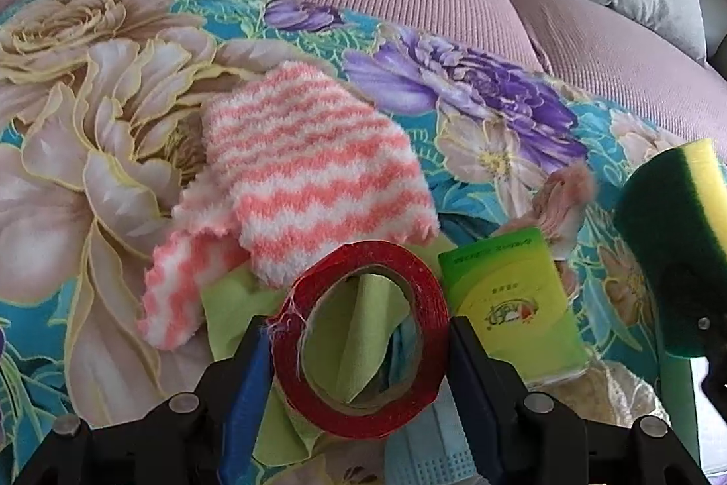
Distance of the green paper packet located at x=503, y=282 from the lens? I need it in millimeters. 150mm
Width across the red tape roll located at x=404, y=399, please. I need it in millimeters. 54mm
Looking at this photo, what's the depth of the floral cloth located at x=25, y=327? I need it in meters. 0.138m
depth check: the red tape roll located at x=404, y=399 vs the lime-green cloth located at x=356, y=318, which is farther The lime-green cloth
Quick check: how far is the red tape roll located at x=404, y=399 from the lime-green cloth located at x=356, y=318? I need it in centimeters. 5.0cm
